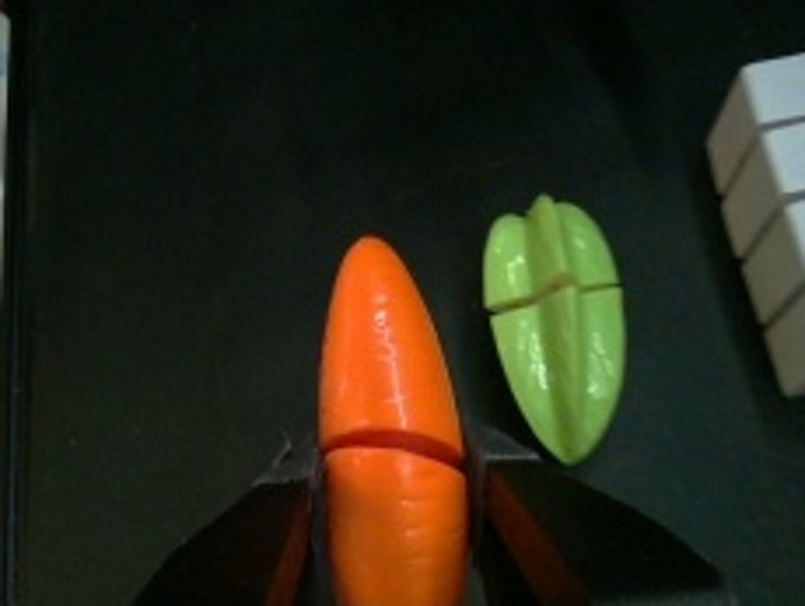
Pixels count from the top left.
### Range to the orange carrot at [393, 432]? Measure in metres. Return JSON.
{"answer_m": 0.122}

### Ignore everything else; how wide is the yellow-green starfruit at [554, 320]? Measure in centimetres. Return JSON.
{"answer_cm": 5.1}

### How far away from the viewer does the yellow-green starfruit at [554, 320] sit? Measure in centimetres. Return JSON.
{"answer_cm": 20.4}

